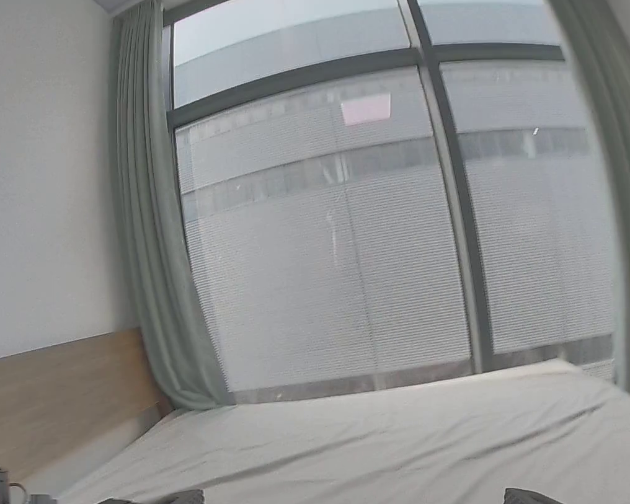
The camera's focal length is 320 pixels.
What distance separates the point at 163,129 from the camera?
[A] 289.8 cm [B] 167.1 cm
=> B
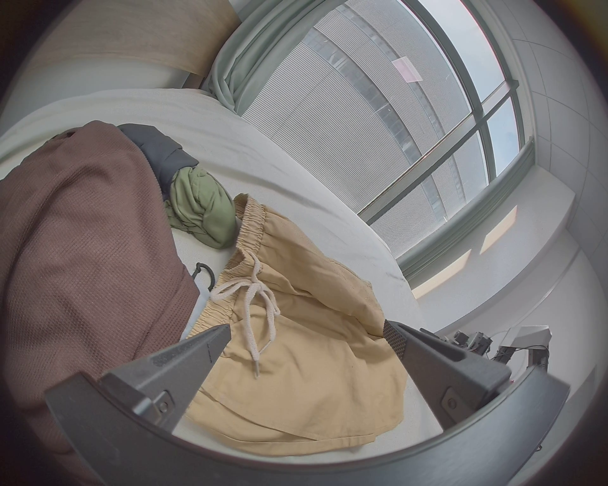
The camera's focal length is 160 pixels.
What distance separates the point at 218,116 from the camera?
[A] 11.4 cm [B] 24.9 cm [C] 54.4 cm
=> C
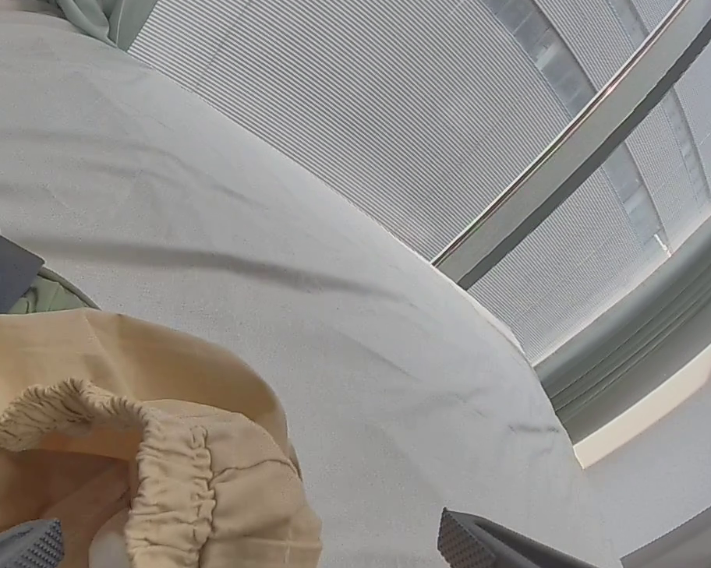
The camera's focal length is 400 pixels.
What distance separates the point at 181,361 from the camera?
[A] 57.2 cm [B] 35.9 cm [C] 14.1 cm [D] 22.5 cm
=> D
